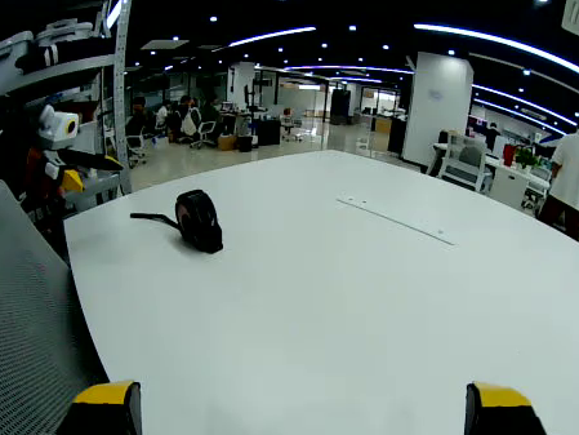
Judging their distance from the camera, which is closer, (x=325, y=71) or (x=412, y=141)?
(x=412, y=141)

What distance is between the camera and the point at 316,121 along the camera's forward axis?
6.02m

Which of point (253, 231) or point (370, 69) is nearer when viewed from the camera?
point (253, 231)

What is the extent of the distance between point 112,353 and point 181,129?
5887mm

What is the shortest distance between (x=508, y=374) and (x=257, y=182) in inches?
29.18

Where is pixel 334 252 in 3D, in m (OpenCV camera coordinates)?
(0.076, 0.058, 0.454)

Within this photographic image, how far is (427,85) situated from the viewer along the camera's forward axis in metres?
4.62

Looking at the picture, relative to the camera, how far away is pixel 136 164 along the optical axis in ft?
14.15

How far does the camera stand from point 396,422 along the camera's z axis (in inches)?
7.17

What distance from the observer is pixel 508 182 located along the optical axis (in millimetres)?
2375

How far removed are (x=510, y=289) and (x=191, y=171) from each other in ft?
12.67

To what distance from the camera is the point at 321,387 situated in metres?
0.22

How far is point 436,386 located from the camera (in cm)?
21.5

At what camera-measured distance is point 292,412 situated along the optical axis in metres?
0.20

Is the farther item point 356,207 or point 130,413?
point 356,207

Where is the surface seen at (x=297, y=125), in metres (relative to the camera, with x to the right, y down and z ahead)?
(0.163, -2.040, 5.842)

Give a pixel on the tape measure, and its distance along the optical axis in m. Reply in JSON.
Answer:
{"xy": [199, 220], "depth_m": 0.409}

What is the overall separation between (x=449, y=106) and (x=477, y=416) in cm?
593.2
